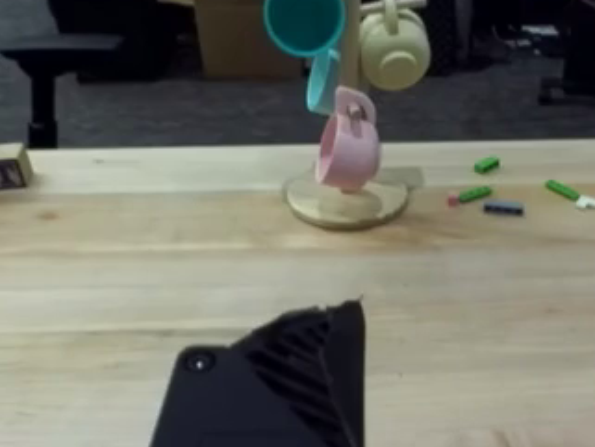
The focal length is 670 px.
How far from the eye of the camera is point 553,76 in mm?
3060

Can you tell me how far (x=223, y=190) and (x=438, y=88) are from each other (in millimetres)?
2608

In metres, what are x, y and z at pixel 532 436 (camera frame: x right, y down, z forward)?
(0.129, 0.117, 0.352)

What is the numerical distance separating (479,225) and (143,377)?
11.07 inches

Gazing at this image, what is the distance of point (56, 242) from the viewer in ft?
1.813

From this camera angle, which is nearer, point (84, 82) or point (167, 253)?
point (167, 253)

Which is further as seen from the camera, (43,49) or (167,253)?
(43,49)

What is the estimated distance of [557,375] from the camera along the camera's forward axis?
0.388 meters

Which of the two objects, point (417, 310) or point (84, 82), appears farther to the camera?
point (84, 82)

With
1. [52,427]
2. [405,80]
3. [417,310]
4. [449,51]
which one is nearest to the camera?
[52,427]

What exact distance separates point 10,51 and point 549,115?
206.4 cm

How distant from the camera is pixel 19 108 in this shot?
10.255 ft

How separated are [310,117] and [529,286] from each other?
2.471m

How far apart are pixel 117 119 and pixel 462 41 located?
64.25 inches

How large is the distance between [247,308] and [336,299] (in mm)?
61

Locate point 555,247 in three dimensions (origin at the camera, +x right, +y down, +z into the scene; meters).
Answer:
(0.196, 0.018, 0.498)

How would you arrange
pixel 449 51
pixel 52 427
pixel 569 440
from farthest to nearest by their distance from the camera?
pixel 449 51
pixel 52 427
pixel 569 440

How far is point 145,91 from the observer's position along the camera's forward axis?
3215 millimetres

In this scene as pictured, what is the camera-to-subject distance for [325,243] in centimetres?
52.4

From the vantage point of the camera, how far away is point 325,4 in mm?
479

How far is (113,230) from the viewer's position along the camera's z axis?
0.561 metres

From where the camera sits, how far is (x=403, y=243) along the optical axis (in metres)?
0.517

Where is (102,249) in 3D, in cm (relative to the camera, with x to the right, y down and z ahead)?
(-14.9, 2.1, 53.8)
